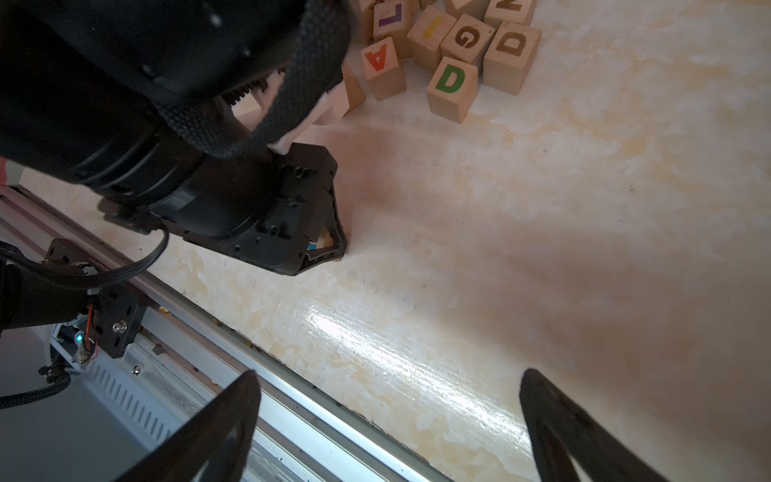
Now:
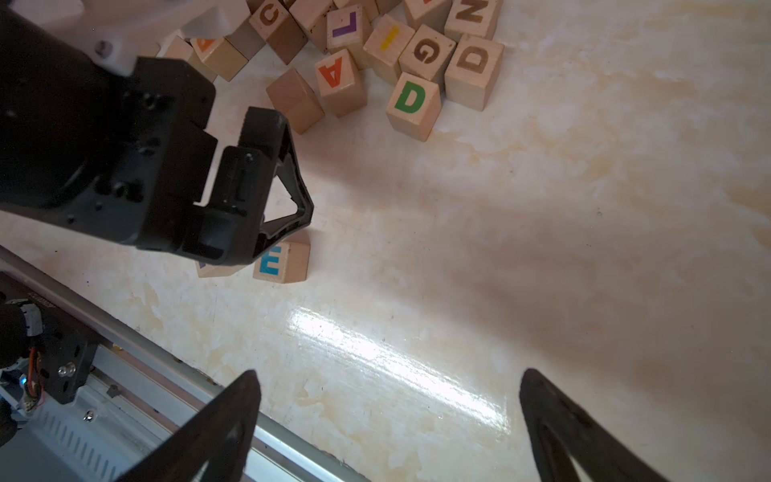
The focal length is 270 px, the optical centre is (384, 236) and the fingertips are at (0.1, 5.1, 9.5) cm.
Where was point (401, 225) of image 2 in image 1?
[435, 200]
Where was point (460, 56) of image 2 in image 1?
[499, 40]
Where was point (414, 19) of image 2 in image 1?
[456, 8]
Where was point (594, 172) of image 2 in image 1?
[628, 151]
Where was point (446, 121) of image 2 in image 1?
[482, 104]
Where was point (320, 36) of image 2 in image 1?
[367, 25]
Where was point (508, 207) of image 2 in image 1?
[541, 184]
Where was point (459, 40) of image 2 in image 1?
[498, 26]
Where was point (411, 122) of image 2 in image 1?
[450, 101]
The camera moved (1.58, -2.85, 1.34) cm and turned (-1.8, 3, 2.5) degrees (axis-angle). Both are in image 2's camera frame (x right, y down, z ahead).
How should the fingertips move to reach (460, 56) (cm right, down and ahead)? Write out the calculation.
Match in image 1: (499, 40)
Lens distortion: small, but non-square pixels can throw off triangulation
Estimated depth ≈ 18.3 cm
Right of the camera ≈ 5.1 cm
Down from the camera ≈ -11.4 cm
Offset = (right, down, depth) - fingertips = (5.1, -11.4, 18.3) - (0.1, 5.1, 9.5) = (5.0, -16.5, 8.8) cm
Would the fingertips close on that exact spot? no
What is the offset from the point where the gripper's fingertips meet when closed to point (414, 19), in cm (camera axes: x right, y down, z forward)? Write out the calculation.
Match in image 1: (456, 8)
Lens distortion: small, but non-square pixels can throw off triangulation
Estimated depth ≈ 19.5 cm
Right of the camera ≈ 2.1 cm
Down from the camera ≈ -14.6 cm
Offset = (right, down, depth) - fingertips = (2.1, -14.6, 19.5) - (0.1, 5.1, 9.5) = (2.0, -19.7, 10.0) cm
Would the fingertips close on that exact spot? no
